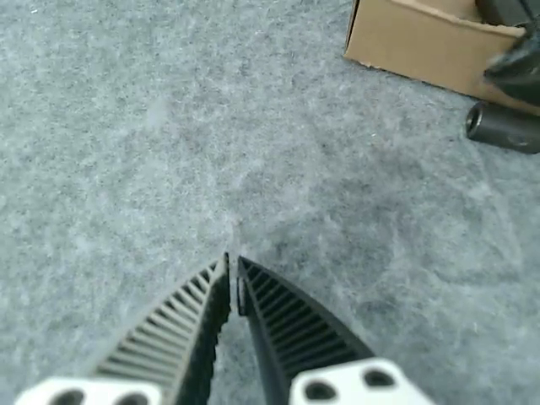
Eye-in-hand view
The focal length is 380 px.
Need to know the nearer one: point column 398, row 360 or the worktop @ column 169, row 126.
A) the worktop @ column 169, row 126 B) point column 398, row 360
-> B) point column 398, row 360
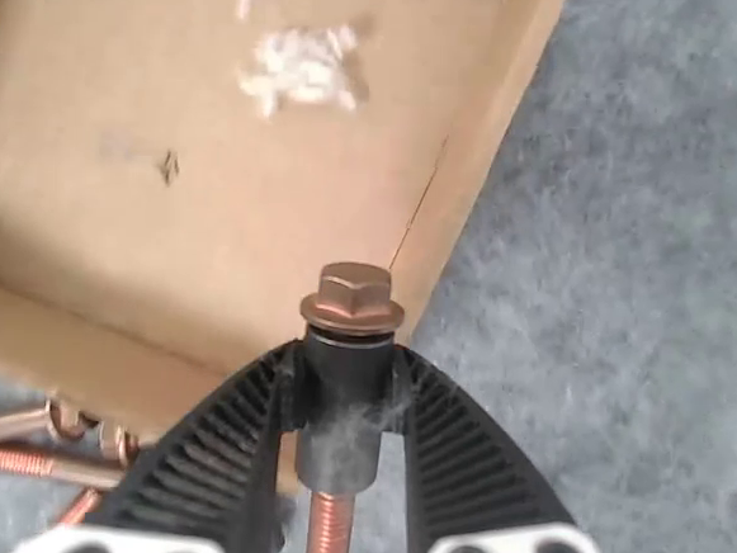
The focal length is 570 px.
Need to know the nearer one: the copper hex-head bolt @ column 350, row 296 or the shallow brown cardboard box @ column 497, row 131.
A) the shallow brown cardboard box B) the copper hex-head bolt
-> B) the copper hex-head bolt
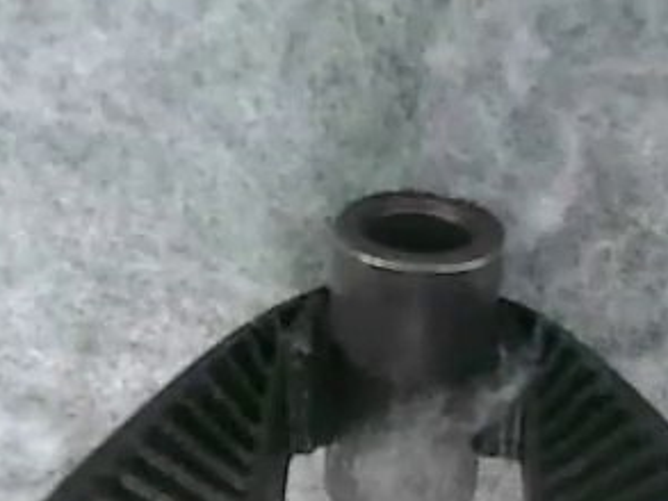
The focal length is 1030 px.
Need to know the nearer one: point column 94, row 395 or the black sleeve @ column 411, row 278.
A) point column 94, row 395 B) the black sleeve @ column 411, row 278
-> B) the black sleeve @ column 411, row 278
